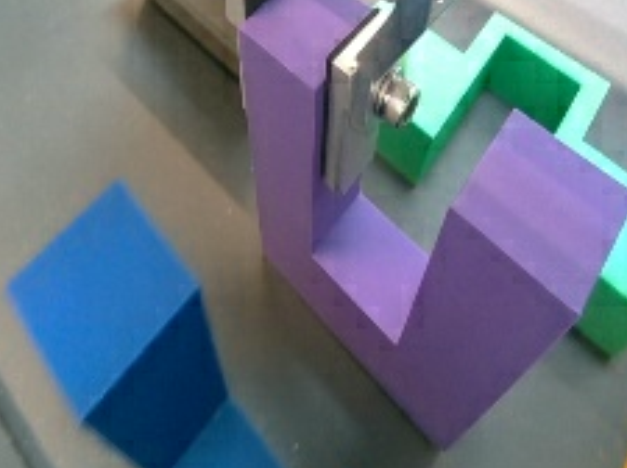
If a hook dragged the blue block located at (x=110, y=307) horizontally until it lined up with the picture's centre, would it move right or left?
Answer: Right
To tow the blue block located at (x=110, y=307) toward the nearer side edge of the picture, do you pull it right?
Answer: No
